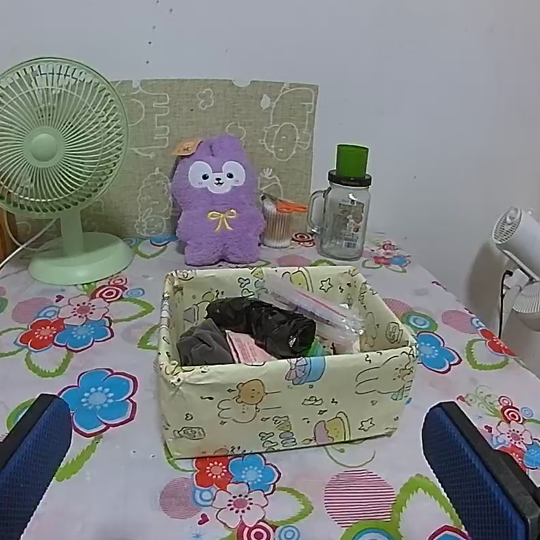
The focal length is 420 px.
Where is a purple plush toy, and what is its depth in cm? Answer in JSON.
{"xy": [218, 210], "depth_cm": 64.1}
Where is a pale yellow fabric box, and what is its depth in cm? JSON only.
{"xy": [282, 402], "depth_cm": 29.7}
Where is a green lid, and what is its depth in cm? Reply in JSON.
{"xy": [352, 161], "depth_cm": 63.3}
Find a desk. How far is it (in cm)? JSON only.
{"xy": [117, 526], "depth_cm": 25.7}
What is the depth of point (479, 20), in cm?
67.2
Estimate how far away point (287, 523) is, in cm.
26.8
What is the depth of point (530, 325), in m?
0.771
